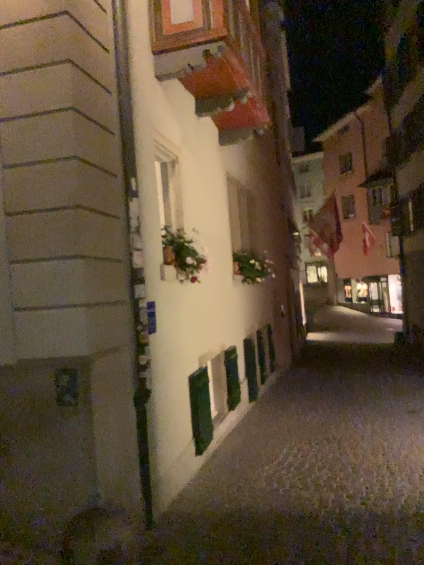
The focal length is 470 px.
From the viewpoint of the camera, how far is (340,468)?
4680 mm

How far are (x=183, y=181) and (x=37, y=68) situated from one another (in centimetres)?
205

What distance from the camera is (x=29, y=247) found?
315cm

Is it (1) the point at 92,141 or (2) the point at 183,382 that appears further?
(2) the point at 183,382

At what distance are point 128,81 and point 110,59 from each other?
1.16 ft

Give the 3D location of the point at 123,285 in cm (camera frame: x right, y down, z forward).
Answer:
(-65, 6, 354)

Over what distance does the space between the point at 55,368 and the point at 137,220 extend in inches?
59.4

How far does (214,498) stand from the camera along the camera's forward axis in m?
4.11

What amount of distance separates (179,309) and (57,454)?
2.08 m

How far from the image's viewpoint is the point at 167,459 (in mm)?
4492

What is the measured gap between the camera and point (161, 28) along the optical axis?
4.53 metres

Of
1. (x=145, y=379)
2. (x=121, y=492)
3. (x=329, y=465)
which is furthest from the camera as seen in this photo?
(x=329, y=465)

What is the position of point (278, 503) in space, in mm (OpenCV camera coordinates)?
(561, 1894, 3963)

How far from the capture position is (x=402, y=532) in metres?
3.43

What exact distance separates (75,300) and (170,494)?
7.22 feet

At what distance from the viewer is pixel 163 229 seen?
4.49 metres

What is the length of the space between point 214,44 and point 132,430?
141 inches

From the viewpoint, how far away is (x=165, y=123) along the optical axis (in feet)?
15.4

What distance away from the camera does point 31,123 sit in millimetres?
3137

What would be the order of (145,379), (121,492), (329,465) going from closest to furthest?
(121,492)
(145,379)
(329,465)

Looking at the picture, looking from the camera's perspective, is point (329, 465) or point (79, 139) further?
point (329, 465)

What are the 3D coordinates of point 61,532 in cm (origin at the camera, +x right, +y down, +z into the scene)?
(-95, 163, 302)
